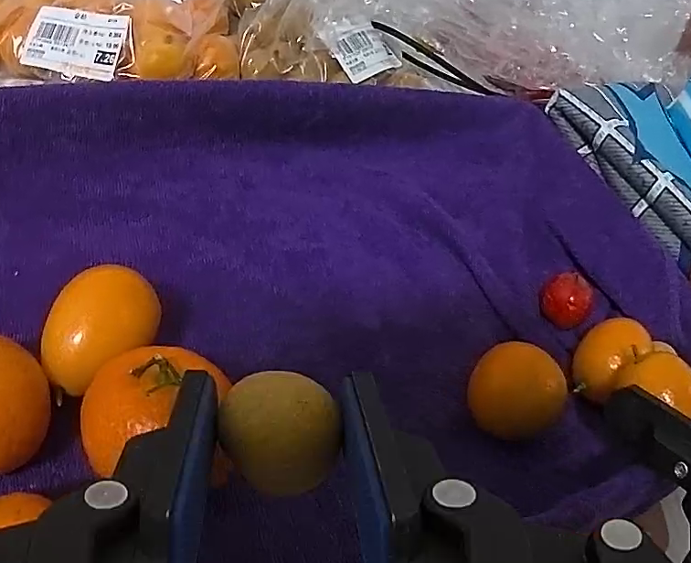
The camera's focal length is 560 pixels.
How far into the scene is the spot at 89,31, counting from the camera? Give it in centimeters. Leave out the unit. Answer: 25.0
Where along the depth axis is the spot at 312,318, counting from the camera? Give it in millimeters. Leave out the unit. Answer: 202
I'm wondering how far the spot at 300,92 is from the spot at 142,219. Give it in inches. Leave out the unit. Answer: 3.7
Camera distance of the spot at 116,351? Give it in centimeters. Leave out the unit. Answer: 14.2
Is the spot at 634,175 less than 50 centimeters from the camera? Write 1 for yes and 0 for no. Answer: 1
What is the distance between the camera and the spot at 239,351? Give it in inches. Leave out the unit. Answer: 7.3
